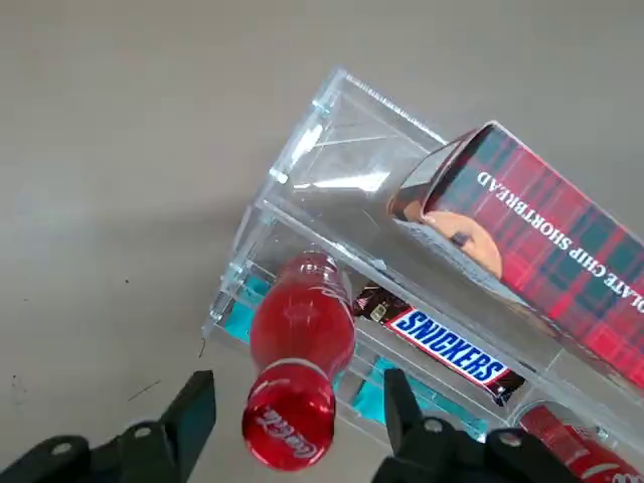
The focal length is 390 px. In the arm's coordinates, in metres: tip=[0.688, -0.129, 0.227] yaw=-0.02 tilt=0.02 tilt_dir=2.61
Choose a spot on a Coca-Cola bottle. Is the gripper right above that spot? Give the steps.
Coca-Cola bottle: pixel (294, 359)
Spot straight below the gripper: (301, 379)
Offset right in the image ≈ 0.000 m
Offset up in the image ≈ 0.019 m
Image right, in the arm's axes = (cos(yaw), sin(yaw)) = (cos(-0.02), sin(-0.02)) = (1.000, -0.020)
Image up, in the arm's axes = (-sin(yaw), cos(yaw)) = (0.020, 1.000)
Move = offset right × image right + offset up × image up = 0.000 × (1.000, -0.020) + 0.019 × (0.020, 1.000) = (0.000, 0.019) m
New position = tip + move = (0.688, -0.129) + (0.000, 0.019) = (0.688, -0.110) m
Distance to move = √(0.000² + 0.019²) = 0.019 m
Lined up (within 0.02 m)? 0.019 < 0.02, so yes
